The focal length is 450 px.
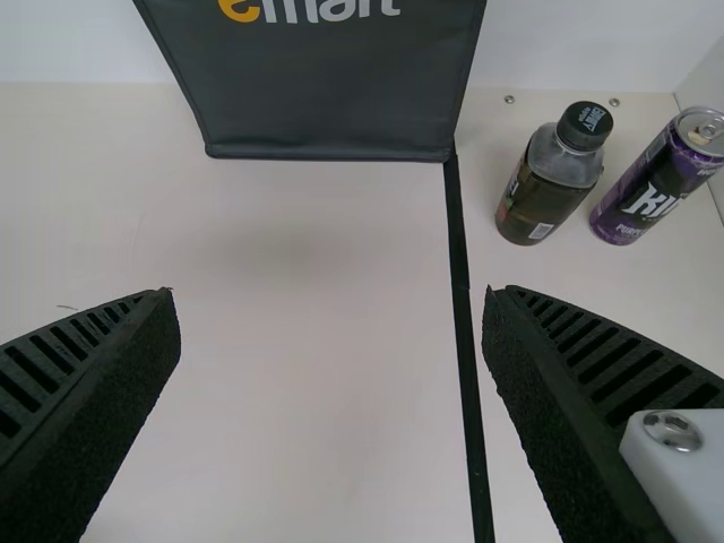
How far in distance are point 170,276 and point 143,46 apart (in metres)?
0.303

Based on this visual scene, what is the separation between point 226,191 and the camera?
20.54 inches

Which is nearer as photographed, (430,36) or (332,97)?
(430,36)

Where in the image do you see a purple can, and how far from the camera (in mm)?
(661,178), 396 mm

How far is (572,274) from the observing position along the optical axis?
0.482 metres

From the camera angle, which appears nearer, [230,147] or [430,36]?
[430,36]

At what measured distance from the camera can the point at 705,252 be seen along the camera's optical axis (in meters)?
0.496

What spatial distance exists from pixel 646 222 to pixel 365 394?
0.332 meters

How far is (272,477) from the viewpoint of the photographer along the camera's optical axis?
1.290ft

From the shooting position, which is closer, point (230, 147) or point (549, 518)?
point (549, 518)

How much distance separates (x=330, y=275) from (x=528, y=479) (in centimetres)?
27.1

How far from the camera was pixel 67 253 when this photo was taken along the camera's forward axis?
486 mm

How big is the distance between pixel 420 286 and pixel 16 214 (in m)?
0.468

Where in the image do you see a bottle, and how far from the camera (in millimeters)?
[552,175], 387 millimeters

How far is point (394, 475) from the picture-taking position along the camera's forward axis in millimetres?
395

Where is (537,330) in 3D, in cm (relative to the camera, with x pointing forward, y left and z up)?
(9.2, -3.6, -1.2)

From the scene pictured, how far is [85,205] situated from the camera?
0.512 meters

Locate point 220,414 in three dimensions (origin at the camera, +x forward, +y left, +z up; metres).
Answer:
(0.416, 0.134, -0.135)

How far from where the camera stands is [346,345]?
0.446 meters
